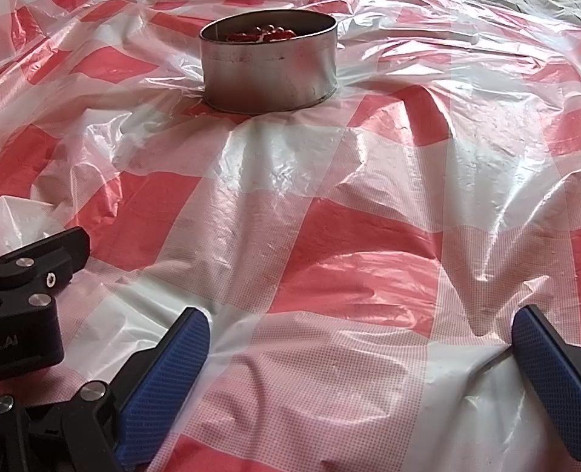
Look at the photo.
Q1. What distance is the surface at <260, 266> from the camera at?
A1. 13.9 cm

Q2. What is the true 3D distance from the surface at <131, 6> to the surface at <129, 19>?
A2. 3.6 cm

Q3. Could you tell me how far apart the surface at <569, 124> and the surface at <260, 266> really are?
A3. 19.3 cm

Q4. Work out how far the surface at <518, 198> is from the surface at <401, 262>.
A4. 6.2 cm

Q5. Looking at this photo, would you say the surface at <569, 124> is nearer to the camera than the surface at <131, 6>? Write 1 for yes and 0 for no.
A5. 1

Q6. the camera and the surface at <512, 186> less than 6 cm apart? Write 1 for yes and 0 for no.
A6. 0

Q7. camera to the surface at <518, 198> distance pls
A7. 13.8 cm

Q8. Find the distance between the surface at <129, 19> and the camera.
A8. 29.1 cm

